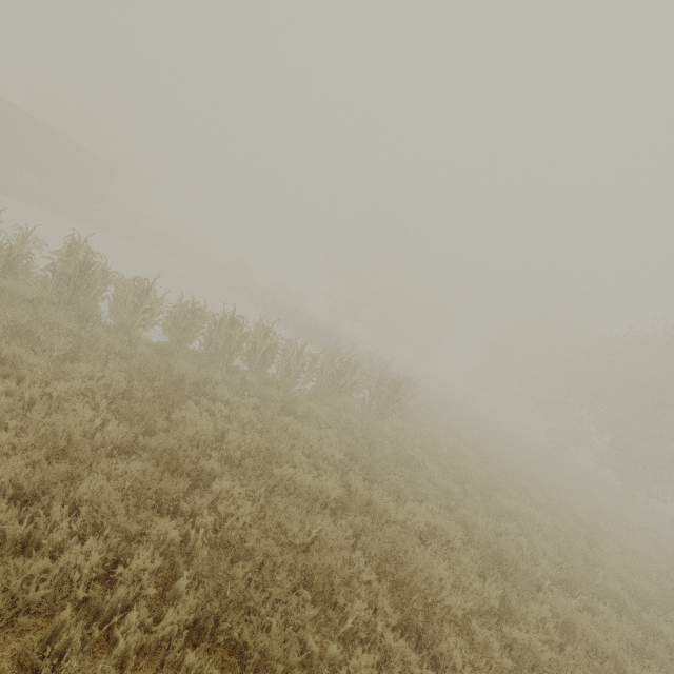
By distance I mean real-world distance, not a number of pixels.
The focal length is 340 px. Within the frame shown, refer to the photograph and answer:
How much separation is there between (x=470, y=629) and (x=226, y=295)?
2832 centimetres

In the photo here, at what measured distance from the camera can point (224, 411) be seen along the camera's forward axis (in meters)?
6.76

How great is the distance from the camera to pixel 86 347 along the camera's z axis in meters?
6.24

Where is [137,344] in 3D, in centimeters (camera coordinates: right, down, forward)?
(-474, 19, 800)

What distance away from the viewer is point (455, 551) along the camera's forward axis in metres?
5.78

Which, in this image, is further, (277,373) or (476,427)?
(476,427)

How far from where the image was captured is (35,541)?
9.76ft

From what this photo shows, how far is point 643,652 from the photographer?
582 cm

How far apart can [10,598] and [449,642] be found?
396 centimetres

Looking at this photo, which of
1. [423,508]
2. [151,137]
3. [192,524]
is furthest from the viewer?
[151,137]

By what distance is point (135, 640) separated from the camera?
2605 millimetres

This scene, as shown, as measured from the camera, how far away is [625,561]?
30.0ft

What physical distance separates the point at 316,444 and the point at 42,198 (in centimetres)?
2905

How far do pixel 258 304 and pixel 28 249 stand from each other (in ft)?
62.2

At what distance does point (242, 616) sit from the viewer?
300cm

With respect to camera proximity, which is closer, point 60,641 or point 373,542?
point 60,641

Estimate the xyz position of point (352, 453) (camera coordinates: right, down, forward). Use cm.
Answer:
(37, 285, 826)

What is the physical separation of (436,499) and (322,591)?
4.77m

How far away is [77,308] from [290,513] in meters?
7.08

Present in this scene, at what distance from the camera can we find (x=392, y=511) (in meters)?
5.65

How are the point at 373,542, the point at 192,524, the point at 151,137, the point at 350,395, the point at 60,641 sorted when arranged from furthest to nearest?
1. the point at 151,137
2. the point at 350,395
3. the point at 373,542
4. the point at 192,524
5. the point at 60,641

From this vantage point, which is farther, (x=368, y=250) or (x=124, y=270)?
(x=368, y=250)
